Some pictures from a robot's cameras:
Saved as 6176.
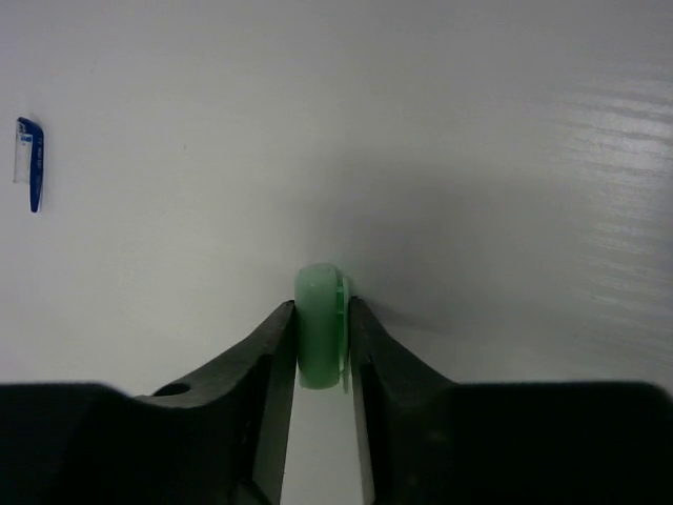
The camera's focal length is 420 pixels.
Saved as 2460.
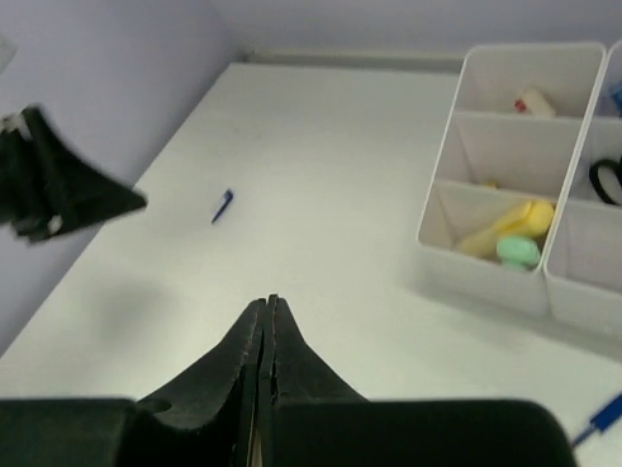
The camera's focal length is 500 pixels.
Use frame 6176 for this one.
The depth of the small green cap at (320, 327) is 13.3cm.
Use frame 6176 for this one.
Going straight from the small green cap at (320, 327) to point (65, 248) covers 17.3cm.
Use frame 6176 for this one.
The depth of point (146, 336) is 20.5cm.
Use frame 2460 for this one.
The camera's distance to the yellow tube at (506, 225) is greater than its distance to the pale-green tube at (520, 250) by 5.3cm.
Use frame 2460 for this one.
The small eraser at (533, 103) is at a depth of 38.0cm.
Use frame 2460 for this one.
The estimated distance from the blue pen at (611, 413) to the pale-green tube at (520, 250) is 13.0cm.
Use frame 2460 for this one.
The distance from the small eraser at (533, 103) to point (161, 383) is 43.3cm.
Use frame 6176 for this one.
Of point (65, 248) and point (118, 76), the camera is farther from point (65, 248).
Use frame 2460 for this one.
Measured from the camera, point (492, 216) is 38.3cm away.
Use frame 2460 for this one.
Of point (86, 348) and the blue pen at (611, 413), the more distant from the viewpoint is point (86, 348).
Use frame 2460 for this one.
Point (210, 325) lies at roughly 53.3cm from the camera.
